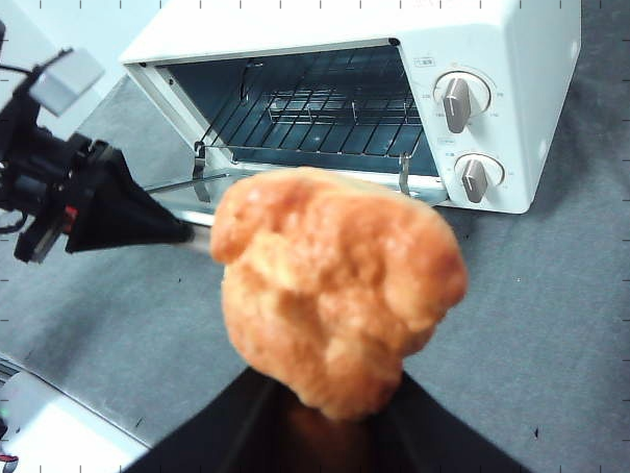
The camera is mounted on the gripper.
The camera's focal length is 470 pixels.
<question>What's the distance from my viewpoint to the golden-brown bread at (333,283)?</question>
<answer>81 mm</answer>
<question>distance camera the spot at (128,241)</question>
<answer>396 mm</answer>
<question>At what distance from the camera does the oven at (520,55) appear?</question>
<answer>283 mm</answer>
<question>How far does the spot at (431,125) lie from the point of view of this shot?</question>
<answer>338 mm</answer>
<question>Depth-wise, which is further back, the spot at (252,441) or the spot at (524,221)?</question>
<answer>the spot at (524,221)</answer>
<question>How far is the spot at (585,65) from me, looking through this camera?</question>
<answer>476 mm</answer>
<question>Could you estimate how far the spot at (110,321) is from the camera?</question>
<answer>555 mm</answer>
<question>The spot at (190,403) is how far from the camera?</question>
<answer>442 mm</answer>
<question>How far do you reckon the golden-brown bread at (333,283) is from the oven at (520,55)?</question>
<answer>262 mm</answer>
